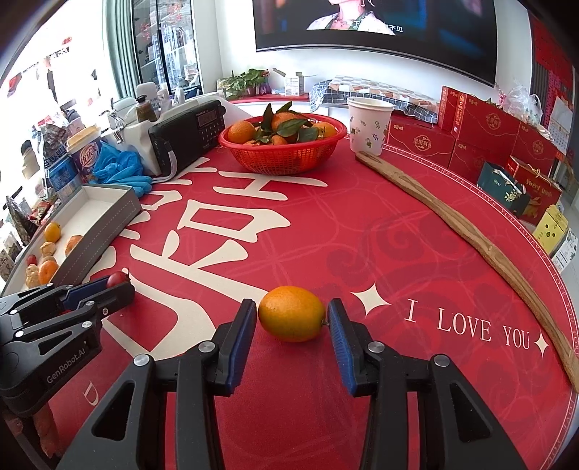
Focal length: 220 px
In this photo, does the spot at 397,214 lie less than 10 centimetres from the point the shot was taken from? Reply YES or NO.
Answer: NO
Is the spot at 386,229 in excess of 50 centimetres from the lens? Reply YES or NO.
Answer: NO
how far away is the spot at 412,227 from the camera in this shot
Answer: 19.3 centimetres
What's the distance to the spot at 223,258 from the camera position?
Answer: 17.8 centimetres
